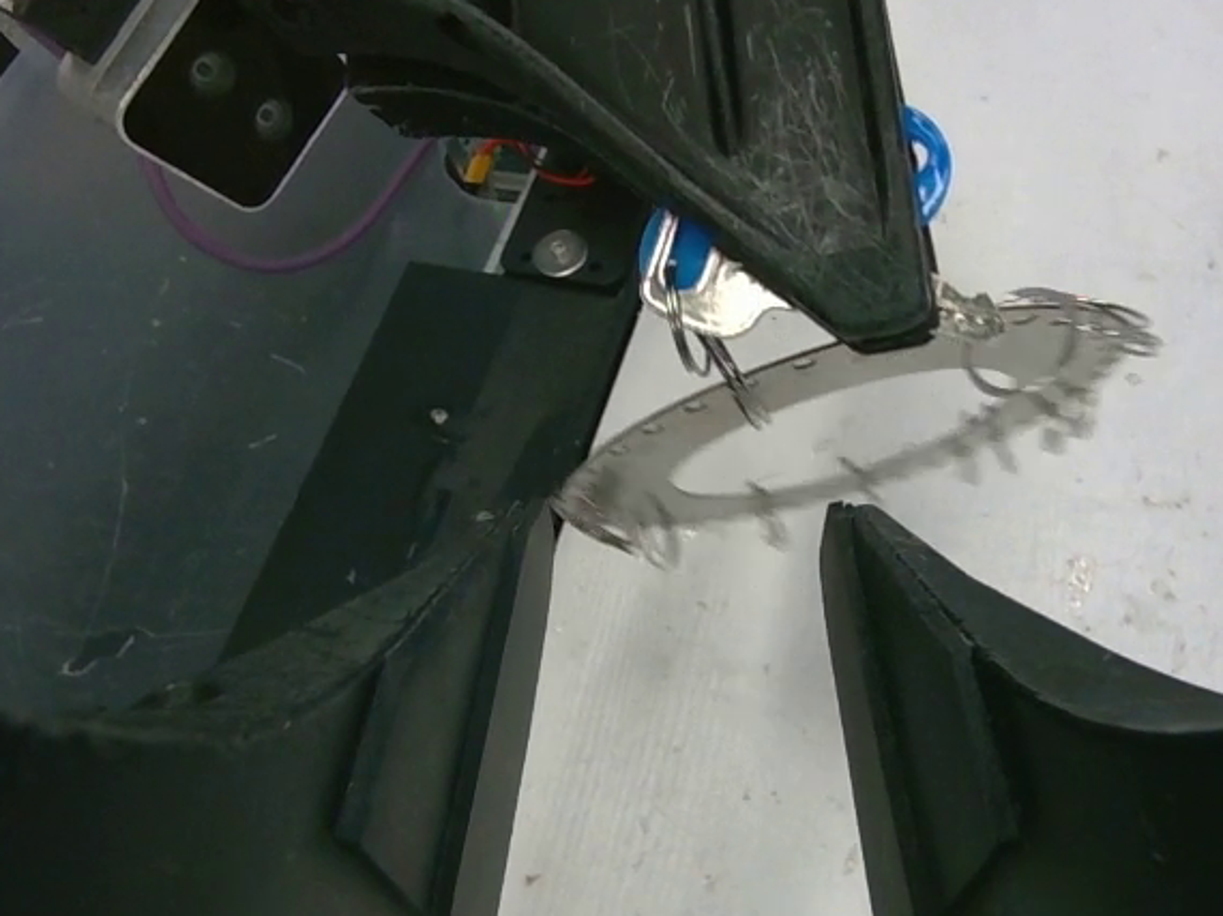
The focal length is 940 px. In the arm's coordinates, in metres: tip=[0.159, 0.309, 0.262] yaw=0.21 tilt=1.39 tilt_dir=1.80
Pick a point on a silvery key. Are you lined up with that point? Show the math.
Silvery key: at (732, 297)
Where the gripper would land, going straight down: (773, 771)
Offset right in the image ≈ 0.011 m (measured parallel to the ground, though from here the point appears left of the landing spot)
Offset up in the image ≈ 0.025 m
Image right, in the arm's axes = (cos(yaw), sin(yaw)) = (cos(0.21), sin(0.21)) = (0.978, 0.208)
Image up, in the arm's axes = (-sin(yaw), cos(yaw)) = (-0.208, 0.978)
Move = offset right × image right + offset up × image up = 0.011 × (0.978, 0.208) + 0.025 × (-0.208, 0.978) = (0.006, 0.027) m
New position = tip + move = (0.159, 0.309) + (0.006, 0.027) = (0.165, 0.336) m
Length of the move = √(0.006² + 0.027²) = 0.028 m
Lined up (within 0.02 m)? 0.028 ≥ 0.02, so no
